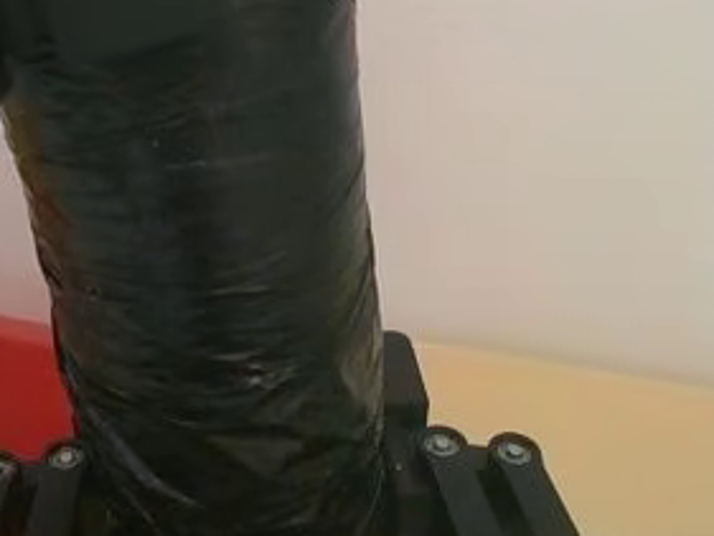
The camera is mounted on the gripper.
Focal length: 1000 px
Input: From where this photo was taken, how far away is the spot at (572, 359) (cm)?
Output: 39.3
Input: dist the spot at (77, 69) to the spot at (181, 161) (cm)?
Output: 1.5
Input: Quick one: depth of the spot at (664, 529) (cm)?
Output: 39.0
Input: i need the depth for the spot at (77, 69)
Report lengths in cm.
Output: 8.9
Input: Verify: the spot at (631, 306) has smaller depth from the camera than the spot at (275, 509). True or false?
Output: False.
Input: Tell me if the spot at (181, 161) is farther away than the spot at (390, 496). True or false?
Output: False.
